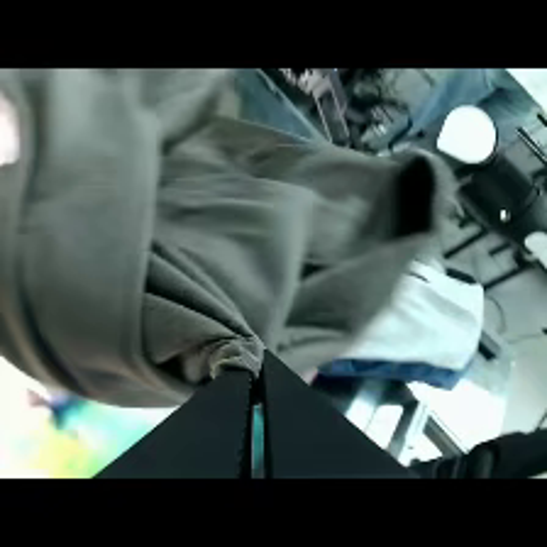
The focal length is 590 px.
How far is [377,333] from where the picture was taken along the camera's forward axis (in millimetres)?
821

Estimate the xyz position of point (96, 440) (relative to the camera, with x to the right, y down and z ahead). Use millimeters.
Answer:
(-158, 158, 586)

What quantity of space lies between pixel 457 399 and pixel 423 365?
6.37 inches

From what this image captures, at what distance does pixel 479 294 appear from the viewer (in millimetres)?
888

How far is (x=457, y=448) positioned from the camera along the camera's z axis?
921 millimetres

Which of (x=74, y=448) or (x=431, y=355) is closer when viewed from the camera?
(x=74, y=448)

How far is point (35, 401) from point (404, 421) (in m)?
0.548

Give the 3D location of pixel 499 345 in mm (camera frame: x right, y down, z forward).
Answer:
(481, 123, 1151)

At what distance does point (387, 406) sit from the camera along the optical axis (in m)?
0.883

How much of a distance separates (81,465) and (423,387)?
585 mm

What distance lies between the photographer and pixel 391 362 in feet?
2.798

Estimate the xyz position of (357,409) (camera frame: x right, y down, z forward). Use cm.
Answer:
(14.8, 18.2, 84.4)

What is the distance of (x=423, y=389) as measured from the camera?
3.110ft

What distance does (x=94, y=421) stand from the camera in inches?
23.40

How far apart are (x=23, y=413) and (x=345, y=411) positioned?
445 millimetres

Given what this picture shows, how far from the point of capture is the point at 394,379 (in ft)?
3.026

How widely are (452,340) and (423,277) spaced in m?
0.102

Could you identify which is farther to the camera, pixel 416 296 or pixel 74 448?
pixel 416 296

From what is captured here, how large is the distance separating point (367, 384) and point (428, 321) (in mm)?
133

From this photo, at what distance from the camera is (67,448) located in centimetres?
56.6
